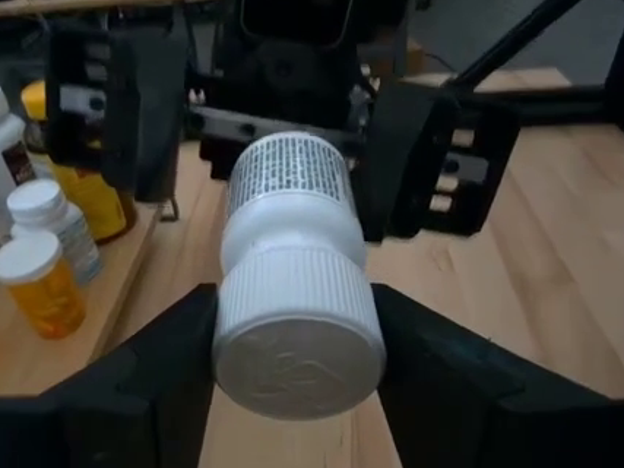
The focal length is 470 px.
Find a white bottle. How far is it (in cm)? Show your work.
Position in the image: (41, 209)
Edge pixels: (14, 189), (97, 272)
Size in pixels = √((97 − 14)² + (272 − 189)²) = 117 px
Physical size ≈ 9.1 cm
Depth = focal length × physical size / size in pixels = 470 × 9.1 / 117 = 36.6 cm
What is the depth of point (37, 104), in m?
0.36
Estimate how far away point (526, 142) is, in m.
0.56
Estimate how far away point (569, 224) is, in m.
0.45
